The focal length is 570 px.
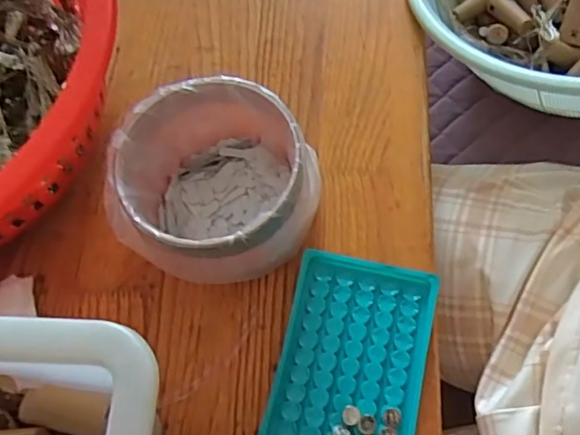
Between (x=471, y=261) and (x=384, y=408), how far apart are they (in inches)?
5.11

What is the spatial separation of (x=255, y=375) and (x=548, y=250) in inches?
8.87

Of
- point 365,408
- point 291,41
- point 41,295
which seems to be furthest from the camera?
point 291,41

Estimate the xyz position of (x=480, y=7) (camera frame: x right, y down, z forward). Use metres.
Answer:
(0.176, -0.194, 0.503)

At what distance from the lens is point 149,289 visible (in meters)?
0.41

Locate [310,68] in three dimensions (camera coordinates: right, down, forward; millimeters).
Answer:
(17, -124, 467)

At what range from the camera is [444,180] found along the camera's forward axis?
0.46 metres

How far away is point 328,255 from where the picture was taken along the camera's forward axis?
393 mm

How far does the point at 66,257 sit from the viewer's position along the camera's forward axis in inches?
16.87

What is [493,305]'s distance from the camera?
1.329 ft

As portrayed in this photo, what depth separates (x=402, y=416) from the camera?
35.7 cm

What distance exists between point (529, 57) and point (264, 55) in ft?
0.76

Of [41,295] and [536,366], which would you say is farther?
[41,295]

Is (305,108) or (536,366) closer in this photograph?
(536,366)

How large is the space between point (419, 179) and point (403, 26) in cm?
14.2

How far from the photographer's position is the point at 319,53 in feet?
1.54

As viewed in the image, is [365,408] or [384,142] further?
[384,142]

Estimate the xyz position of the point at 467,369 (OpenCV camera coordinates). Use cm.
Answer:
(13.7, 11.7, 43.1)

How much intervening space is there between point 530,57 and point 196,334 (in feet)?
1.19

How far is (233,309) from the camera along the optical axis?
1.313 feet

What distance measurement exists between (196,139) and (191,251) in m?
0.11

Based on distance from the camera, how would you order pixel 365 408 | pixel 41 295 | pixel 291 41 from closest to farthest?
pixel 365 408
pixel 41 295
pixel 291 41

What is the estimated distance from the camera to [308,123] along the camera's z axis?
44.4 cm
